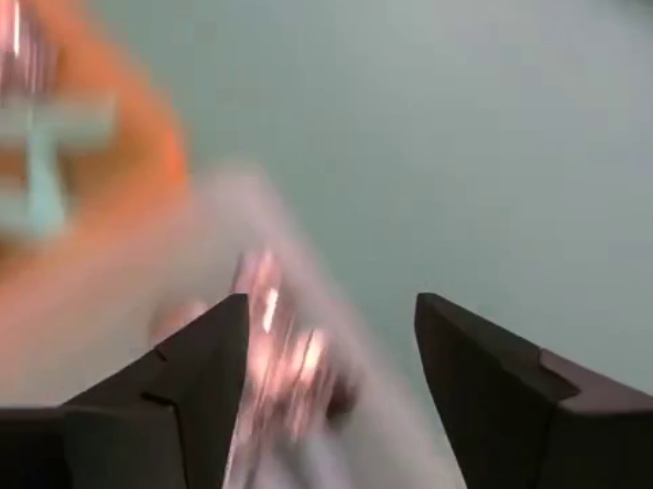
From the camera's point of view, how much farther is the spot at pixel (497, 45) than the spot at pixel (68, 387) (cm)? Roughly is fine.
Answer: Looks like 6 centimetres.
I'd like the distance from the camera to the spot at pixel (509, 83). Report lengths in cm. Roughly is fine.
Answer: Estimated at 26 centimetres.
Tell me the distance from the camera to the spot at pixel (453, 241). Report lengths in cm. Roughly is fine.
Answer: 24 centimetres or so.
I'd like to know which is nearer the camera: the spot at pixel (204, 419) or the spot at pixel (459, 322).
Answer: Should be the spot at pixel (204, 419).
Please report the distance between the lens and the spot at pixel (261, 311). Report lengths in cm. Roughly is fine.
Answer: The camera is 22 centimetres from the spot at pixel (261, 311).
